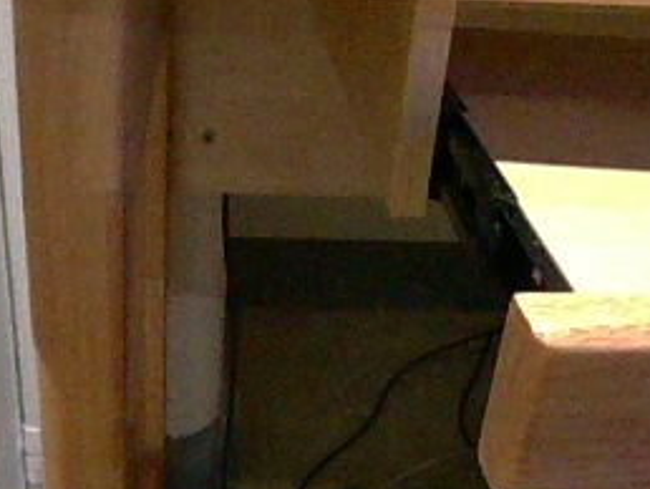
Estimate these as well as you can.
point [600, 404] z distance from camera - 0.230 m.
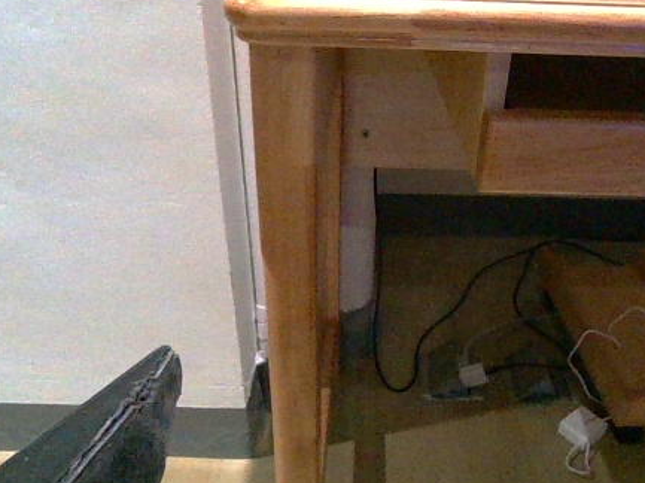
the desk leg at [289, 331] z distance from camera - 0.441 m.
